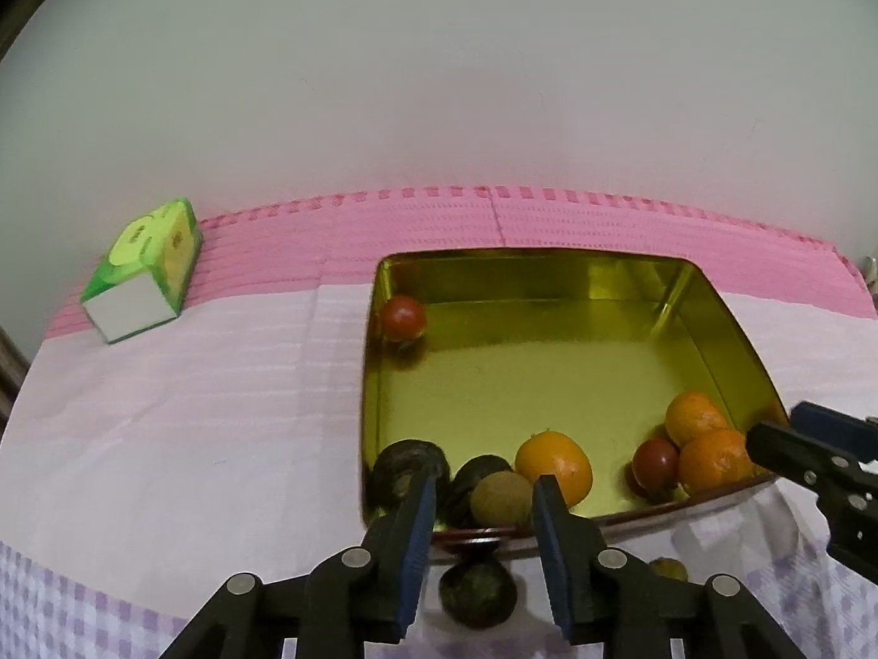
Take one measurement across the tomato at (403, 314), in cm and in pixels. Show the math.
True span ≈ 2.9 cm
Edges: (403, 295), (403, 342)
Apparent span = 342 - 295 = 47 px
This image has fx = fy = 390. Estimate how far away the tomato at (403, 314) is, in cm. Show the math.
Depth = focal length · true span / apparent span = 390 · 2.9 / 47 = 24.1 cm
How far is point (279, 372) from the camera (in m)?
0.233
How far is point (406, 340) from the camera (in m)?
0.238
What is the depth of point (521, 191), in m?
0.380
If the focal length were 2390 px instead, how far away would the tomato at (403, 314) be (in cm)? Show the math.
Depth = focal length · true span / apparent span = 2390 · 2.9 / 47 = 147.5 cm
